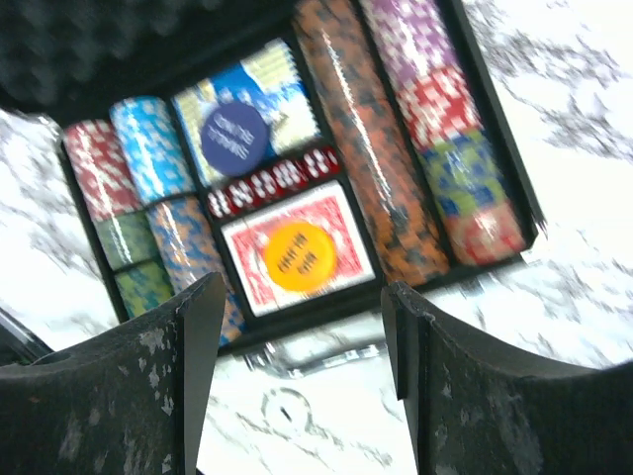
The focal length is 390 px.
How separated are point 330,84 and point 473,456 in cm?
20.9

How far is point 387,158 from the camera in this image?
0.225 metres

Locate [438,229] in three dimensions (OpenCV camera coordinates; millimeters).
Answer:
(72, -7, 235)

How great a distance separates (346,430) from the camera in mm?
294

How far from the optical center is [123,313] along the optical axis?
0.938ft

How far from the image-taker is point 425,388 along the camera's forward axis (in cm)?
9.5

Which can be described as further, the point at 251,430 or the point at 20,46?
the point at 251,430

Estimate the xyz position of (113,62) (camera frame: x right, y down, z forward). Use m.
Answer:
(-0.141, -0.122, 0.263)

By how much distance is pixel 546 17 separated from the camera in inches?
9.44

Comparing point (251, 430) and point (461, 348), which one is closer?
point (461, 348)

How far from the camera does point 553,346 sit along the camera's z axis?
25.5 centimetres

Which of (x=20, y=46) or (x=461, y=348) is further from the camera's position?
(x=20, y=46)

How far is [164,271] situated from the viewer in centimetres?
27.8

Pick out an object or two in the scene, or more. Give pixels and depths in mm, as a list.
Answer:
- blue card deck (287, 98): 252 mm
- round orange button (302, 255): 253 mm
- red card deck (247, 277): 273 mm
- round blue button (233, 138): 252 mm

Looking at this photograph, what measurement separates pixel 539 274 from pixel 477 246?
0.069 m

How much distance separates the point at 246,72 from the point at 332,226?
117 mm

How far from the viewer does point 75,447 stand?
2.47 inches

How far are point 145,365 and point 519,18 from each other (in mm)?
284
